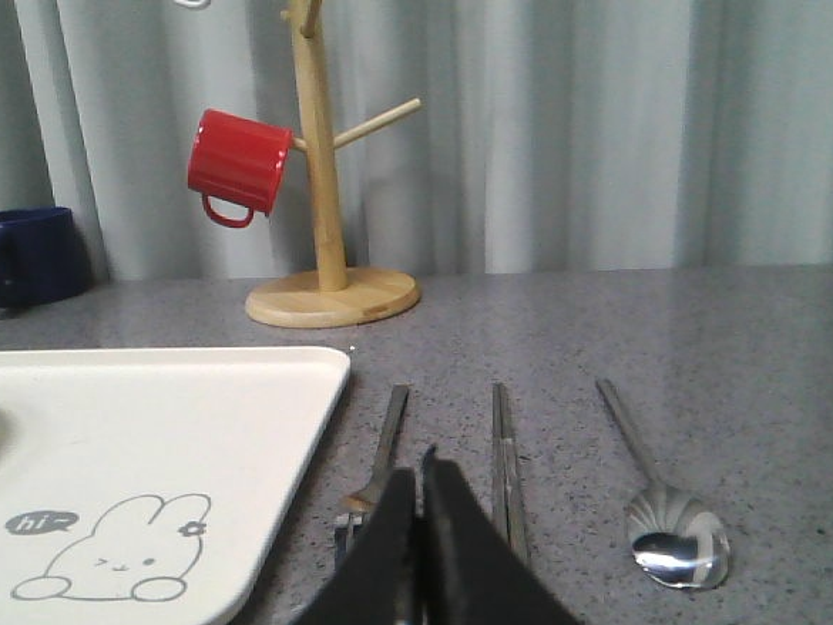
Query: If you ran np.fliplr on the photo, which side would the tray @ (x=128, y=483) appear on, right or left?
Result: right
Query: If something struck the tray @ (x=128, y=483) on its left as seen in the photo, would the tray @ (x=128, y=483) move toward the edge or the middle of the frame?
Result: the middle
